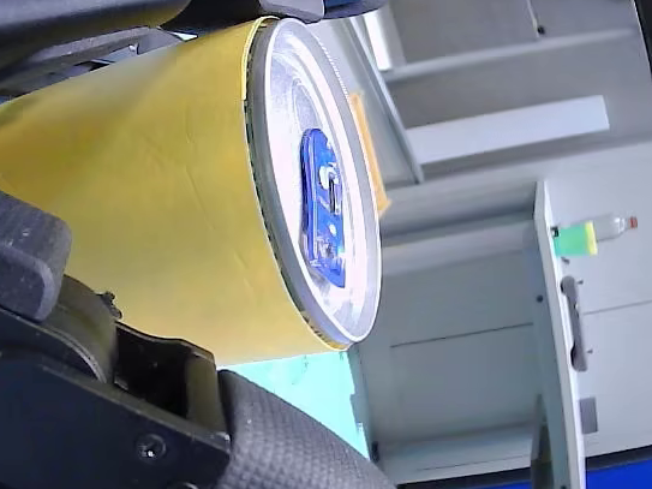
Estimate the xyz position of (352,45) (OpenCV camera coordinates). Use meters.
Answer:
(0.072, -0.512, 2.045)

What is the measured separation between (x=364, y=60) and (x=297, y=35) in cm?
202.2

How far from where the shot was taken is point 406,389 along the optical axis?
2451 millimetres

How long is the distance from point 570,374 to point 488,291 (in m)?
0.663

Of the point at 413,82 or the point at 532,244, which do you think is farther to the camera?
the point at 413,82

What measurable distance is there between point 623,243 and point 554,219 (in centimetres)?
23.6

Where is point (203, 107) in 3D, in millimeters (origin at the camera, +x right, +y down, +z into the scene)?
(-16, -18, 105)

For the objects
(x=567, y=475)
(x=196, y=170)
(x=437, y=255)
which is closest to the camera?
(x=196, y=170)

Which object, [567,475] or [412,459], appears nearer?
[567,475]

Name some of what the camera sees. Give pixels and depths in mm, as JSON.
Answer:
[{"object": "small bottle", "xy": [610, 227], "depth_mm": 1806}]

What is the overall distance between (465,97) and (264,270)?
2519mm

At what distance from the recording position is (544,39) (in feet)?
7.780

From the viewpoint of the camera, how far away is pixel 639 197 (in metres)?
2.285

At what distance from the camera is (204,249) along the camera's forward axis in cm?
10.5

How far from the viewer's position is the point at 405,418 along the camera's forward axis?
2.470 metres

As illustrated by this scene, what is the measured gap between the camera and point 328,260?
4.66 inches

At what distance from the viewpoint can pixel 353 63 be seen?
2094 millimetres

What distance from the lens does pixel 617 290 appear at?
7.624 feet
